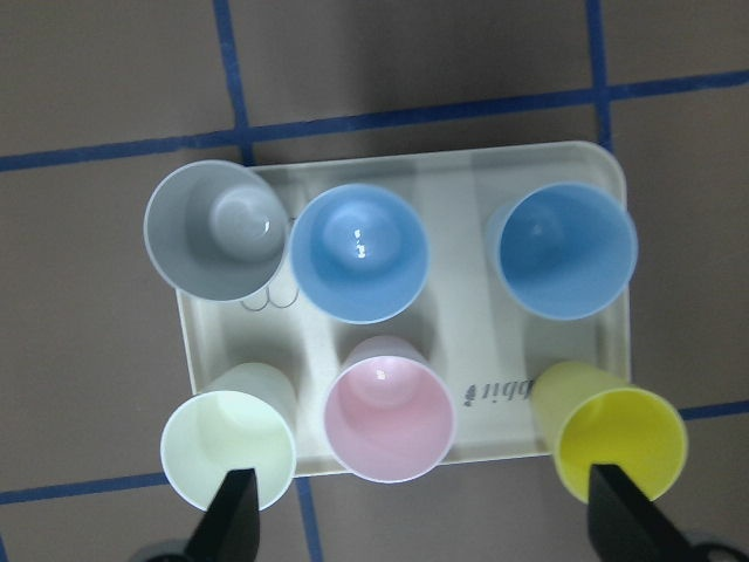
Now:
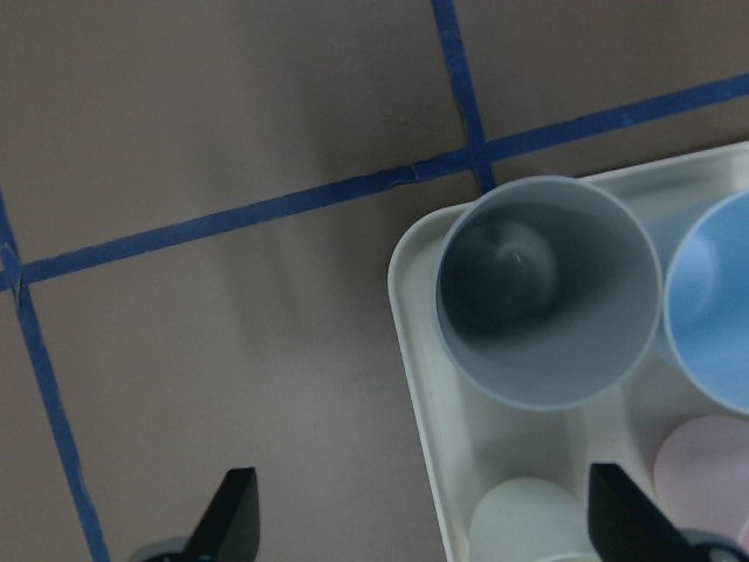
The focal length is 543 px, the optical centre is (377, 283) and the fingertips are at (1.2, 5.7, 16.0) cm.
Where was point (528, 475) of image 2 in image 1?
[263, 362]
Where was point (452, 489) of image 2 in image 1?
[206, 365]
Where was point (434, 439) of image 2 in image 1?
[195, 332]
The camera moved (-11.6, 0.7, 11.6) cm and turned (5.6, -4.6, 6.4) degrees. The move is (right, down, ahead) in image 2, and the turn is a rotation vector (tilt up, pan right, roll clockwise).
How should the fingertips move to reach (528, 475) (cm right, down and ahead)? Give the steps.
Same point in image 1: (263, 362)
Lens distortion: small
Without the rotation = (263, 362) rotated by (-5.6, 4.6, -6.4) degrees = (318, 426)
Parallax in x = 318 - 528 = -210 px
Pixels from centre = 318 - 377 = -59 px
Depth = (focal length × move right - pixels from centre × move ahead) / parallax = (543 × (-11.6) - (-59) × 11.6) / (-210) = (-6298.8 - (-684.4)) / (-210) = -5614.4 / (-210) = 26.7 cm
Right of the camera = (x - centre x) × depth / focal length = (528 - 377) × 26.7 / 543 = 7.4 cm
Down from the camera = (y - centre y) × depth / focal length = (475 - 283) × 26.7 / 543 = 9.4 cm
Offset = (right, down, depth) - fingertips = (7.4, 9.4, 26.7) - (1.2, 5.7, 16.0) = (6.2, 3.7, 10.7) cm
Is that point where the fingertips would close? no
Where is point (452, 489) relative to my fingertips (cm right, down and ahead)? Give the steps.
Same point in image 1: (206, 365)
Lens distortion: small
Without the rotation = (206, 365) rotated by (-5.6, 4.6, -6.4) degrees = (263, 434)
Parallax in x = 263 - 452 = -189 px
Pixels from centre = 263 - 377 = -114 px
Depth = (focal length × move right - pixels from centre × move ahead) / parallax = (543 × (-11.6) - (-114) × 11.6) / (-189) = (-6298.8 - (-1322.4)) / (-189) = -4976.4 / (-189) = 26.3 cm
Right of the camera = (x - centre x) × depth / focal length = (452 - 377) × 26.3 / 543 = 3.6 cm
Down from the camera = (y - centre y) × depth / focal length = (489 - 283) × 26.3 / 543 = 10.0 cm
Offset = (right, down, depth) - fingertips = (3.6, 10.0, 26.3) - (1.2, 5.7, 16.0) = (2.4, 4.3, 10.3) cm
Is that point where the fingertips would close? no
